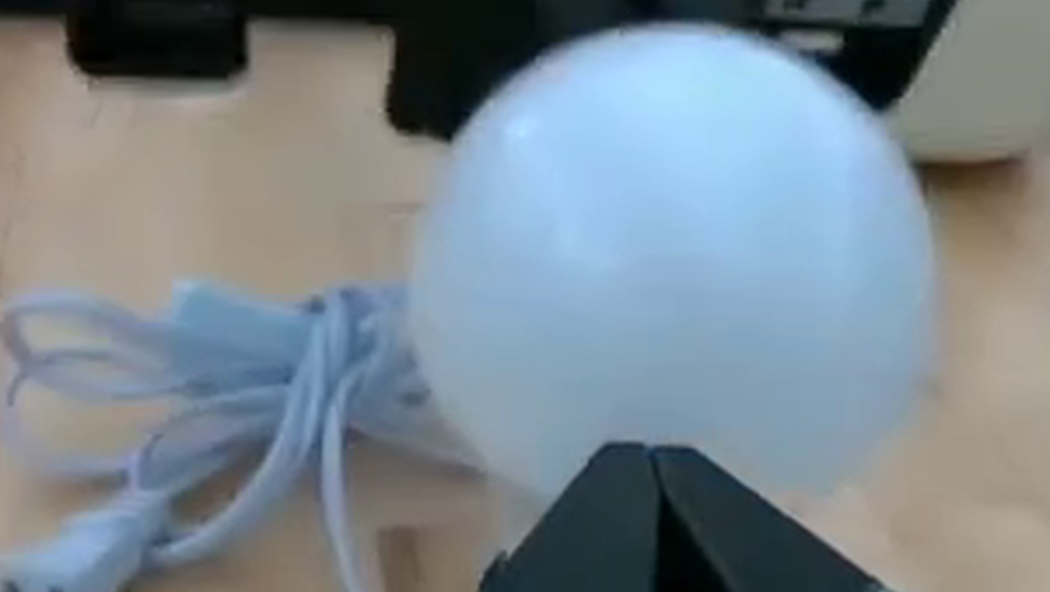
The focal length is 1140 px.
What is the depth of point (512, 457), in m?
0.128
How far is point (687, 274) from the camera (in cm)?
11.8
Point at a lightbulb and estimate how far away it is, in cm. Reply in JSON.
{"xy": [670, 257], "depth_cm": 11.8}
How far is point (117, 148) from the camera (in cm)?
41.6
